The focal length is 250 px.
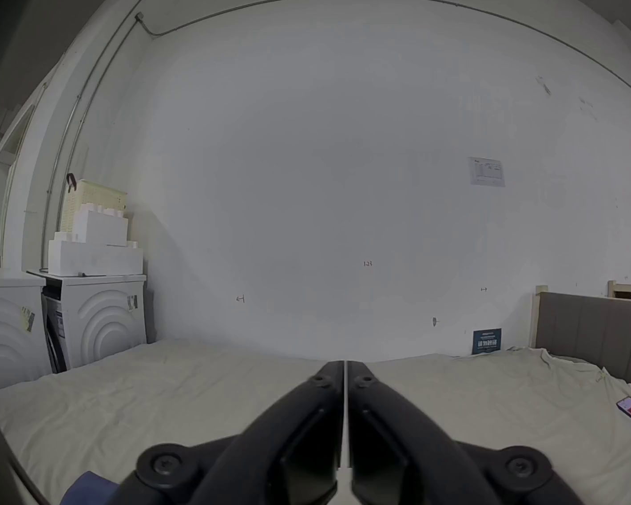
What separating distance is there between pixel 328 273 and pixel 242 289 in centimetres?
45.3

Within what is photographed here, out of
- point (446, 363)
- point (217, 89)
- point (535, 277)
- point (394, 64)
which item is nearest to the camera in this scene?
point (446, 363)

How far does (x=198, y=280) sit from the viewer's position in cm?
131.4

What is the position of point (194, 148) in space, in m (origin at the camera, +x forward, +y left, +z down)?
(1.389, 0.770, -0.644)

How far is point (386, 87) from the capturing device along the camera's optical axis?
122.2 centimetres

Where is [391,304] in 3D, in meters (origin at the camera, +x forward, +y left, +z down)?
(1.143, -0.358, 0.247)

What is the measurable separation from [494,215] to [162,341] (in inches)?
74.44

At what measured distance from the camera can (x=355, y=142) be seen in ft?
4.025

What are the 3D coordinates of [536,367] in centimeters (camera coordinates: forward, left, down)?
(68.2, -88.4, 48.0)

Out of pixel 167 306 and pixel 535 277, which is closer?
pixel 535 277

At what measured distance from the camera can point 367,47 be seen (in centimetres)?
126.2

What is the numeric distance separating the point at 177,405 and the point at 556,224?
1975 mm

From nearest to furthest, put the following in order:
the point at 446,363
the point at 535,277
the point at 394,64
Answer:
the point at 446,363, the point at 535,277, the point at 394,64

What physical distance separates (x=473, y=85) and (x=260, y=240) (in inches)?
63.22

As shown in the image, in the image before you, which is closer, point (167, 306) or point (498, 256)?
point (498, 256)

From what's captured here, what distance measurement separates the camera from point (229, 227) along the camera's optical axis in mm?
1305

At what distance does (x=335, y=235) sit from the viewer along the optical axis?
1.212 m

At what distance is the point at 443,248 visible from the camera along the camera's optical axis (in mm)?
1123

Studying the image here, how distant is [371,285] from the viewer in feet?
3.824

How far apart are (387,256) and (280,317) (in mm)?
606

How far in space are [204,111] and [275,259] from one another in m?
1.115

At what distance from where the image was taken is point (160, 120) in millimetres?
1470

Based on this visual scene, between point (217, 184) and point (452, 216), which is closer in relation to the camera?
point (452, 216)
